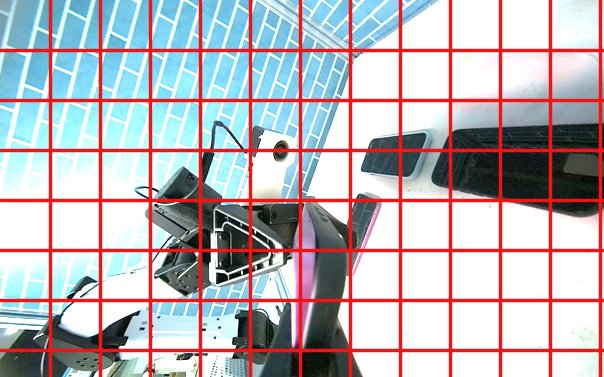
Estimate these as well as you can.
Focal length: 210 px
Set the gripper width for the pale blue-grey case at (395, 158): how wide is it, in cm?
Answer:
7.9
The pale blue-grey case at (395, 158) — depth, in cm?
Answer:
37.1
